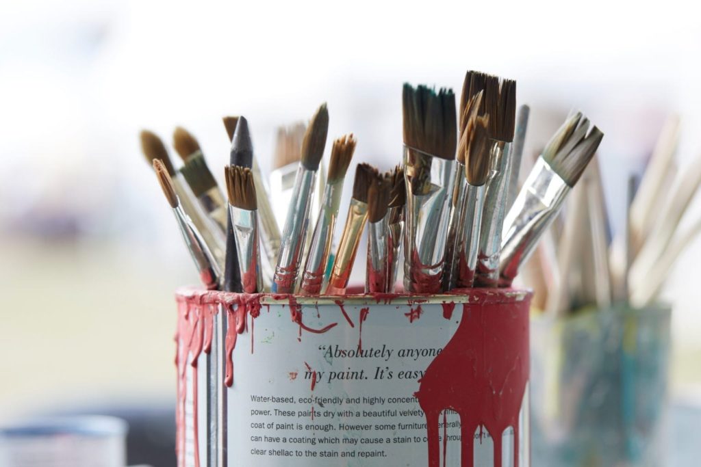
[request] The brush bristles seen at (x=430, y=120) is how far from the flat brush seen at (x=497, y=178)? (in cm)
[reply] 3.2 centimetres.
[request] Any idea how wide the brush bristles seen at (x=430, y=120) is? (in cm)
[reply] 1.6 centimetres.
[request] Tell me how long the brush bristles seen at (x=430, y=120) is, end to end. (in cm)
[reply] 2.3 centimetres.
